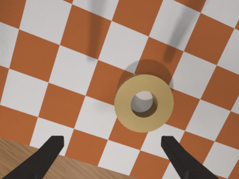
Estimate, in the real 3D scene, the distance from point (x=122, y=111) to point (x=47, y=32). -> about 12.8 centimetres
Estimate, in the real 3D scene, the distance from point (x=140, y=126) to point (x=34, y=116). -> about 13.6 centimetres
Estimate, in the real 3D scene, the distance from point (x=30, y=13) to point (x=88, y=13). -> about 6.5 centimetres
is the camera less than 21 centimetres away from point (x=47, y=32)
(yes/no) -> yes
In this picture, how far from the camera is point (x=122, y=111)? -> about 14.8 centimetres
